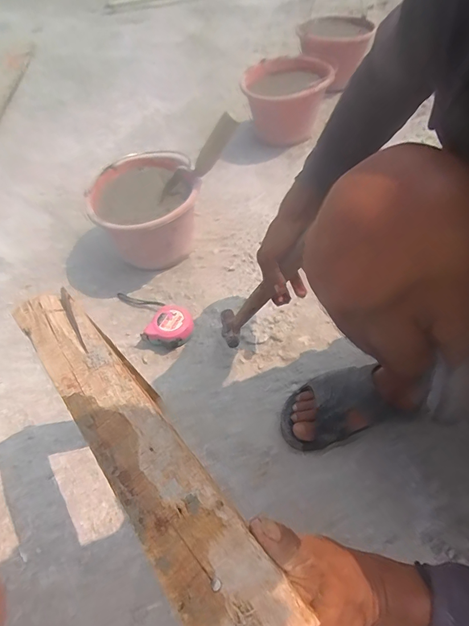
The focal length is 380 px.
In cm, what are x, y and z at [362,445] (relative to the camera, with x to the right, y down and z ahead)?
(19.2, 19.9, 57.0)

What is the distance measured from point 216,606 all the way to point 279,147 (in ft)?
3.86

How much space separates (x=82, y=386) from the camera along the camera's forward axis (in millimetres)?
314

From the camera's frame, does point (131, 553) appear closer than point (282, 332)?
Yes

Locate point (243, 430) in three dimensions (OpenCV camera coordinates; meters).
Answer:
(0.014, 0.186, 0.601)

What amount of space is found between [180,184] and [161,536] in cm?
66.9

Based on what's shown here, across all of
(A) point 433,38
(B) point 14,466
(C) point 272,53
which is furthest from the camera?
(C) point 272,53

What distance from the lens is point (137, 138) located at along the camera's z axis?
1185mm

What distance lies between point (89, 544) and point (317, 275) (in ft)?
1.66

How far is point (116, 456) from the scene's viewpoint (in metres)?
0.26

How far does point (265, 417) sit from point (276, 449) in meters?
0.05

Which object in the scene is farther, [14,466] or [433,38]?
[14,466]

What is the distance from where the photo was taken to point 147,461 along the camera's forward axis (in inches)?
10.07

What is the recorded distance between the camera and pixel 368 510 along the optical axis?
1.718 feet

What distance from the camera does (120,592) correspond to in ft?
1.60

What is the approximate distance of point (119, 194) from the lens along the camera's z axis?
2.496ft

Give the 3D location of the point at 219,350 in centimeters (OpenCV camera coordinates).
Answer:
(-2.7, 6.8, 68.9)

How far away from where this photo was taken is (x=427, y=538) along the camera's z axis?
0.50 m

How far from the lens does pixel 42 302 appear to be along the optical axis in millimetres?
409

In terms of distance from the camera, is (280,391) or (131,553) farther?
(280,391)

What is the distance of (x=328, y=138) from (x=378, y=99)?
71 mm

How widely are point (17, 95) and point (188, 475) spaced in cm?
160.3

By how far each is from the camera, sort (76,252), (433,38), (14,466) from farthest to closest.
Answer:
(76,252)
(14,466)
(433,38)
